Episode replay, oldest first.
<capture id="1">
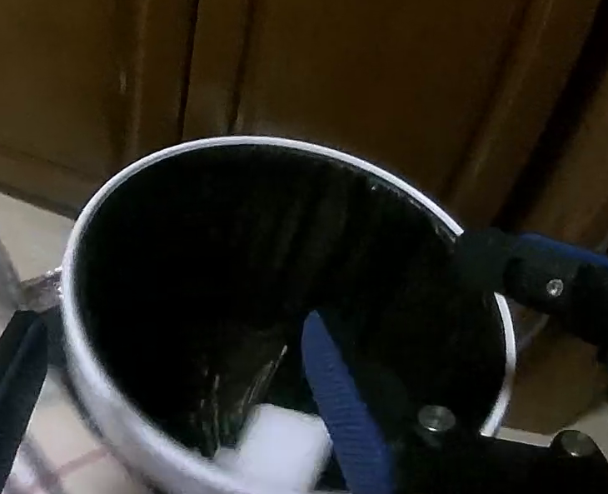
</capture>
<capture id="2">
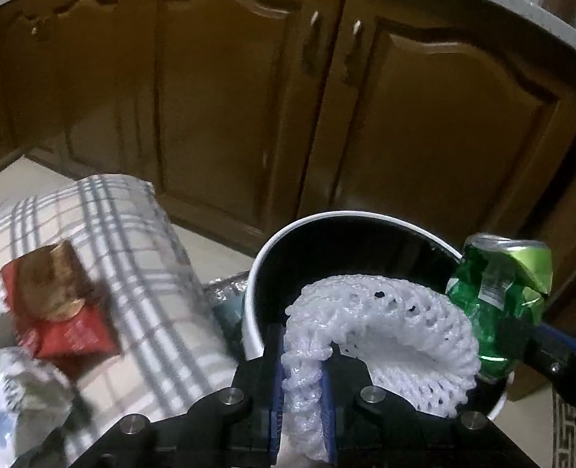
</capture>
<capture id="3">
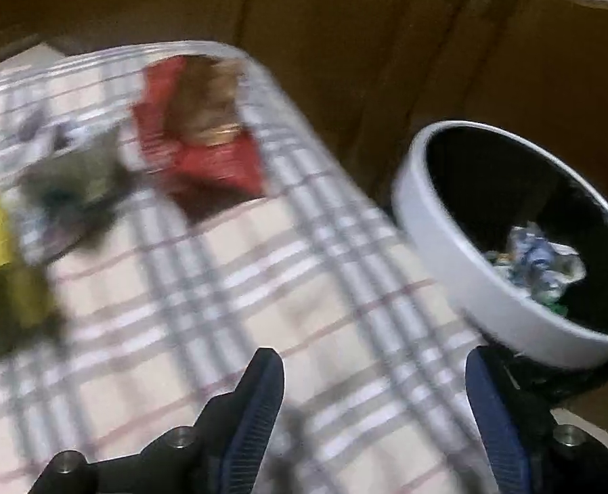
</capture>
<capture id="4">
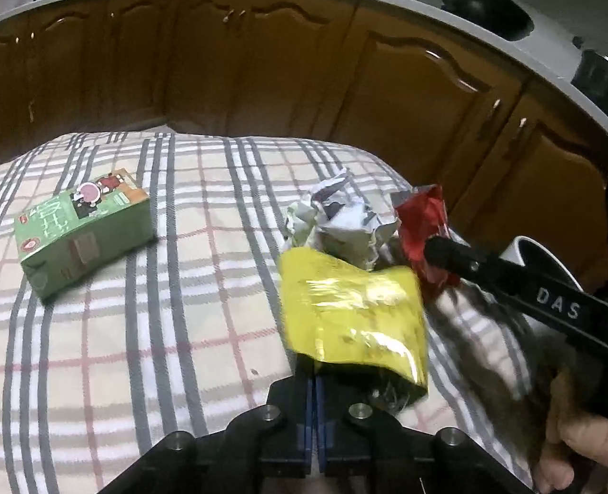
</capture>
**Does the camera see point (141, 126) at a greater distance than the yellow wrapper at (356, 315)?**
yep

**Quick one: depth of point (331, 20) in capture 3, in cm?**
60.2 cm

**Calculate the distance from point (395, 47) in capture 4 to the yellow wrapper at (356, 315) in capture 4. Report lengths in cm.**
68.0 cm

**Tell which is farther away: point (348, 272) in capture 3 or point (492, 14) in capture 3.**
point (492, 14) in capture 3

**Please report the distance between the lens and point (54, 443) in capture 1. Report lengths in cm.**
14.8 cm

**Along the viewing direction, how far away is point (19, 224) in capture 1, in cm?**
77.5 cm

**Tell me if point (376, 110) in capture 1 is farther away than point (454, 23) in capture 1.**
yep

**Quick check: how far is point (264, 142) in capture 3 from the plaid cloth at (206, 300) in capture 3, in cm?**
8.8 cm

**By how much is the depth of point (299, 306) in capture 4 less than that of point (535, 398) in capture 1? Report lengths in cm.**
68.2 cm

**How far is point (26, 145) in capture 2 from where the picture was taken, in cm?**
98.8 cm

